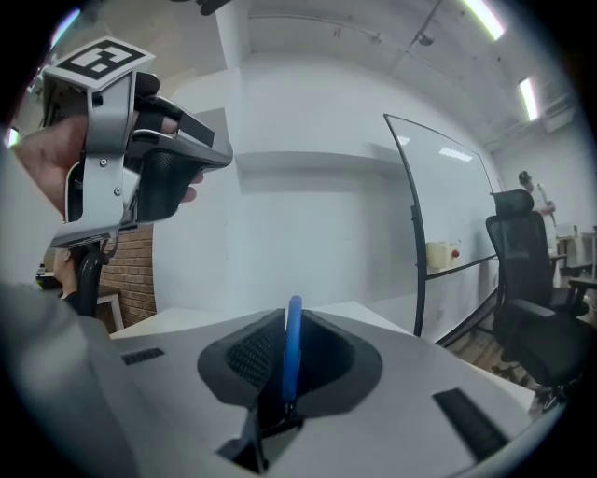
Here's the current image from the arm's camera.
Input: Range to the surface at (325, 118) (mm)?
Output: 672mm
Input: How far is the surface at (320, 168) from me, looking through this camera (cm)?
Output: 77.5cm
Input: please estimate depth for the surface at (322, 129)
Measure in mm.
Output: 657mm
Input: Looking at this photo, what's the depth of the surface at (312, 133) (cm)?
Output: 64.5cm
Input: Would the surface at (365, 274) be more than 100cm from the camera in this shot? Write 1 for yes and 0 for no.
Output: 0
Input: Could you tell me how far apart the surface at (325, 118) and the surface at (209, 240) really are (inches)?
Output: 35.6in
